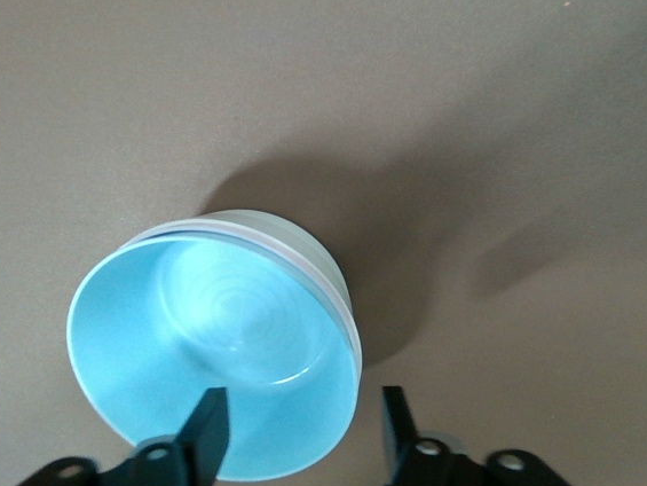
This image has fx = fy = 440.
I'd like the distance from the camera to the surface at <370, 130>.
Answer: 0.192 m
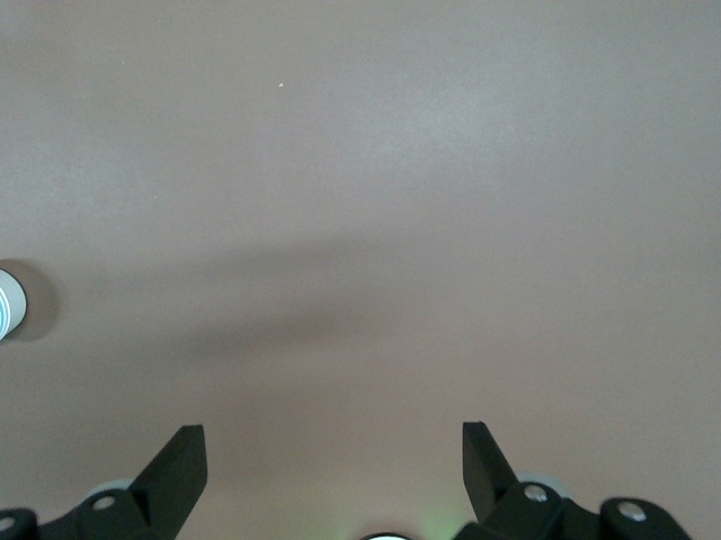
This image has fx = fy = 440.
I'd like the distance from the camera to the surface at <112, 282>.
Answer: 0.621 m
